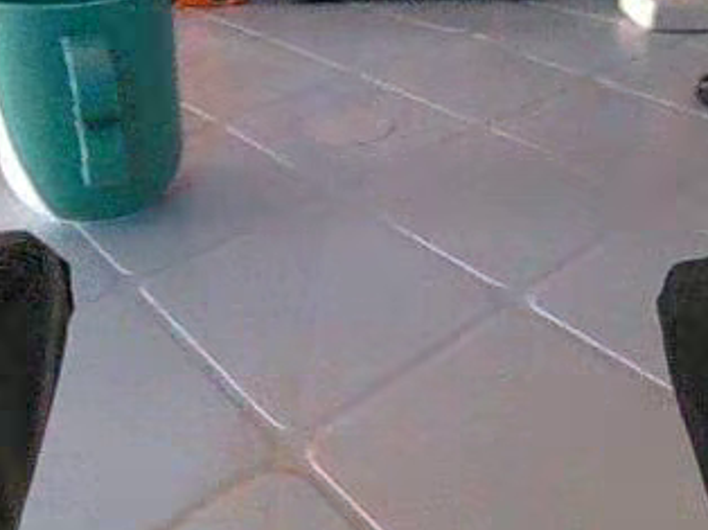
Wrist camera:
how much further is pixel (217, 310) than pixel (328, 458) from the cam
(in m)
0.063 m
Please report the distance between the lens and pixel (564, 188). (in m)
0.396 m
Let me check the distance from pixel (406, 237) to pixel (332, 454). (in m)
0.127 m
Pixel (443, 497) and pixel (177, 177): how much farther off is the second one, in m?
0.173 m
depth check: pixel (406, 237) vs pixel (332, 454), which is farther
Pixel (406, 237)
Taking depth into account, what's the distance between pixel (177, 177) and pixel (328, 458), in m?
0.199 m
